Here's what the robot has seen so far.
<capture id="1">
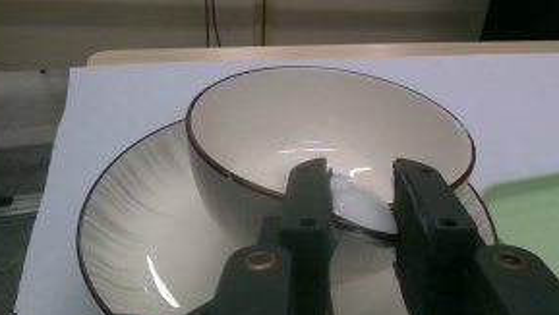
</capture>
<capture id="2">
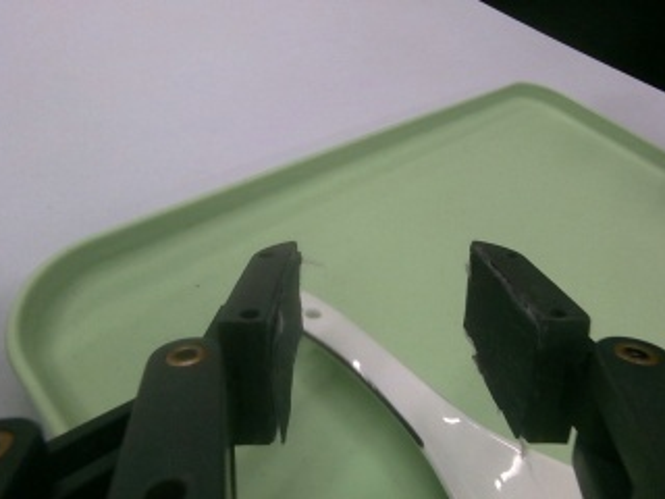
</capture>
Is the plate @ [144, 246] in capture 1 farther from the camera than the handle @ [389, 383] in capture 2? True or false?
True
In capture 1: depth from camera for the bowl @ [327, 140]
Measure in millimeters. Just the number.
222
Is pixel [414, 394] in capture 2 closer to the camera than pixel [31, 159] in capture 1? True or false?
True
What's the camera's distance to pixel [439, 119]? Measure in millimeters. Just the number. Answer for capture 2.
276
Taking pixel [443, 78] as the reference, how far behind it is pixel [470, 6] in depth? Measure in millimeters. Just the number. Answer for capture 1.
1237
